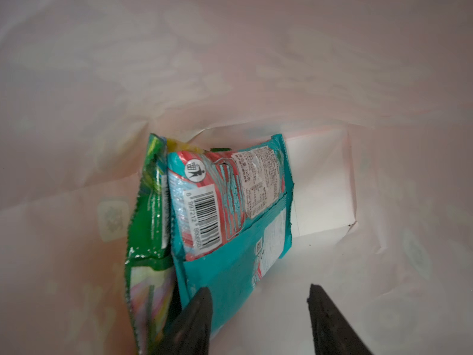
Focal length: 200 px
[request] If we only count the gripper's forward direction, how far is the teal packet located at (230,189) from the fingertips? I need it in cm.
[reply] About 6.6 cm
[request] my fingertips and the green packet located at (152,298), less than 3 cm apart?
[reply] No
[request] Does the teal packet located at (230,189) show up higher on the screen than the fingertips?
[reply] Yes
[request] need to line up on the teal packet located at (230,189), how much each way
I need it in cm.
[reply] Left: 2.3 cm, then up: 1.8 cm
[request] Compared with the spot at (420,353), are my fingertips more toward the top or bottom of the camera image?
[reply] Top
